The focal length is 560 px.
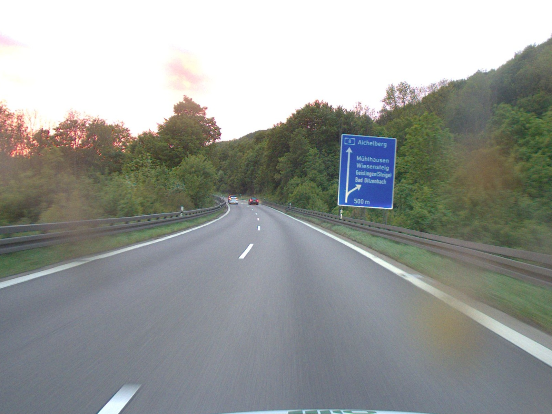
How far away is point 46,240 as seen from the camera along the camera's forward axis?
14.4 meters

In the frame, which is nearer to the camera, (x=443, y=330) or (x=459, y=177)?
(x=443, y=330)

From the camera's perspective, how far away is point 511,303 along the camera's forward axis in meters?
8.51

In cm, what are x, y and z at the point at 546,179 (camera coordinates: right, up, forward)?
(1736, 167, 3494)

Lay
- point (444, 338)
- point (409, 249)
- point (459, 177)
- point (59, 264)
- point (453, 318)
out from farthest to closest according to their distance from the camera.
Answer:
point (459, 177) → point (409, 249) → point (59, 264) → point (453, 318) → point (444, 338)

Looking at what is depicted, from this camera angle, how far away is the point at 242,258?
651 inches

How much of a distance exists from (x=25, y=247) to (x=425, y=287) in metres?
9.02

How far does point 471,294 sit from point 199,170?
200 feet

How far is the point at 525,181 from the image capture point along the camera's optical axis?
36.6m

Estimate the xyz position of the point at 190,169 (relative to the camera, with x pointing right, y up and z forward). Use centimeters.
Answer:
(-1051, 443, 6894)

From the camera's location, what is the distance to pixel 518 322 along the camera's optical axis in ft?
24.5

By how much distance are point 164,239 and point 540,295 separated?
18.6 meters

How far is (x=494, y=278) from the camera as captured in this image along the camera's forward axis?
970 centimetres

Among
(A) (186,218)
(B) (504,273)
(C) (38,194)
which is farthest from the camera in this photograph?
(C) (38,194)

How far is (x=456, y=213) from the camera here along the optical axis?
31.5m

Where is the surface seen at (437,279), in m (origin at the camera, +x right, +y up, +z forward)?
(3.57, -1.53, 12.17)

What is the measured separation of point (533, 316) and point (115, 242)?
15.0 m

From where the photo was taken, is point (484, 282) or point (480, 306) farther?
point (484, 282)

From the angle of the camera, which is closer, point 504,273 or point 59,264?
point 504,273

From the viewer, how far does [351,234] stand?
2764 centimetres

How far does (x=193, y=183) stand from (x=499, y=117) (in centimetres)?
3410

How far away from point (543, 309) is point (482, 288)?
2041 millimetres

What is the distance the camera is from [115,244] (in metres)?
19.4
